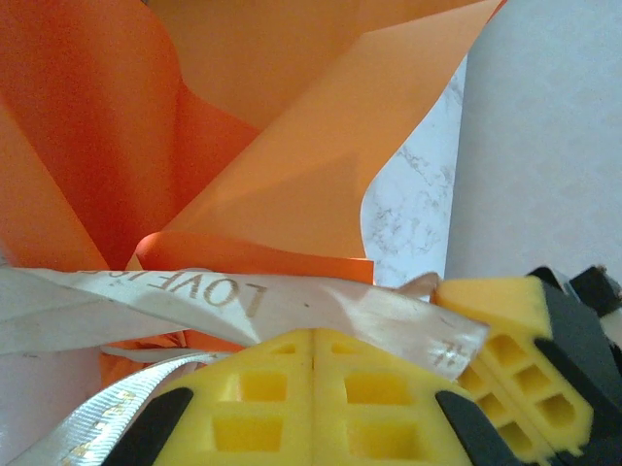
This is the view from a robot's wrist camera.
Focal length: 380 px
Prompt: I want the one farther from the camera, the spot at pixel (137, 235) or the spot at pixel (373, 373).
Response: the spot at pixel (137, 235)

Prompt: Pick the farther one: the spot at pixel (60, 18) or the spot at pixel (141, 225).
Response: the spot at pixel (141, 225)

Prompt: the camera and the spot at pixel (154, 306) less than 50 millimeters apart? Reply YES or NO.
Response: NO

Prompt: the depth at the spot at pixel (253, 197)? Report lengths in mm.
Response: 136 millimeters

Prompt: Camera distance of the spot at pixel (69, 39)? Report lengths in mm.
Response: 129 millimeters

